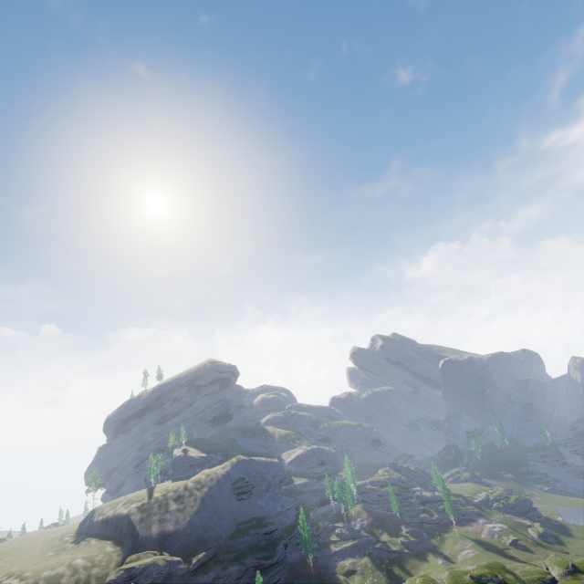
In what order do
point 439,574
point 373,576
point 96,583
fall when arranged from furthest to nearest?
1. point 373,576
2. point 439,574
3. point 96,583

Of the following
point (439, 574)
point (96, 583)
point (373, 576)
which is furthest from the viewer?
point (373, 576)

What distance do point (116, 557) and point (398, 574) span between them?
237 ft

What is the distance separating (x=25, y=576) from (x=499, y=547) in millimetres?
115701

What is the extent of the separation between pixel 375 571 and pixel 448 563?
745 inches

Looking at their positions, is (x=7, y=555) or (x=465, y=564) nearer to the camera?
(x=465, y=564)

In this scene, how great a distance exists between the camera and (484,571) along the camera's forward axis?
138ft

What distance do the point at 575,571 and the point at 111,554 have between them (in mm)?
95247

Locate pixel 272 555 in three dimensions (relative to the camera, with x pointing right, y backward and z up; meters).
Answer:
(-5.28, -78.56, -70.83)

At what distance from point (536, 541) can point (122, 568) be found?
4183 inches

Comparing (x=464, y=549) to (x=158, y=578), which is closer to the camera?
(x=158, y=578)

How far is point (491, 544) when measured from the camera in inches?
3103

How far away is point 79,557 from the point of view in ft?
233

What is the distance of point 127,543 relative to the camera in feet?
251

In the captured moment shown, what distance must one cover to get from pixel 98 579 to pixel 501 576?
270 feet

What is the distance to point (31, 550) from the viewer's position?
79.1m

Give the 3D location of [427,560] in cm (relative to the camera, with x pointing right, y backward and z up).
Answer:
(3640, -7844, -7219)

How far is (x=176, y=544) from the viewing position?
76625mm

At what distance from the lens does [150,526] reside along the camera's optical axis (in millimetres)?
79812

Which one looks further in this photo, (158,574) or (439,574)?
(439,574)

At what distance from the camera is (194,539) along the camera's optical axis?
79188 mm

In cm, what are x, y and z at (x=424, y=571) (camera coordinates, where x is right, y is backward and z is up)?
(3422, -7525, -7208)

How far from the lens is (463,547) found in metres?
79.4
